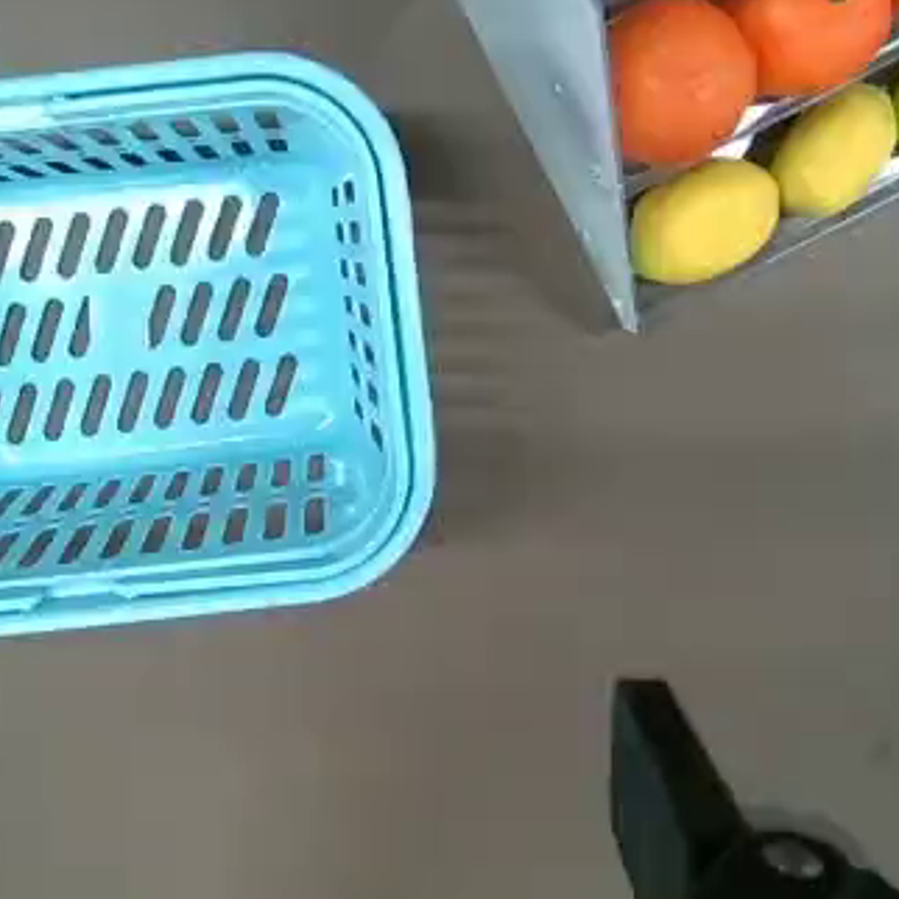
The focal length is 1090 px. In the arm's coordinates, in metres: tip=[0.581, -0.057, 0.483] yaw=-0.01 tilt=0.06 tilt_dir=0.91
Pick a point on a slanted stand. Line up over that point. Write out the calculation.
Slanted stand: pixel (537, 40)
Going straight down, the gripper lands at: (331, 365)
Error right in the image ≈ 0.097 m
Error up in the image ≈ 0.162 m
Image right, in the arm's axes = (cos(yaw), sin(yaw)) = (cos(-0.01), sin(-0.01)) = (1.000, -0.010)
Image up, in the arm's axes = (-sin(yaw), cos(yaw)) = (0.010, 1.000)
Move = error right × image right + error up × image up = 0.097 × (1.000, -0.010) + 0.162 × (0.010, 1.000) = (0.099, 0.161) m
Target = tip + move = (0.581, -0.057) + (0.099, 0.161) = (0.680, 0.104) m
Distance to move = √(0.099² + 0.161²) = 0.189 m
Lined up already (within 0.02 m)? 0.189 ≥ 0.02, so no
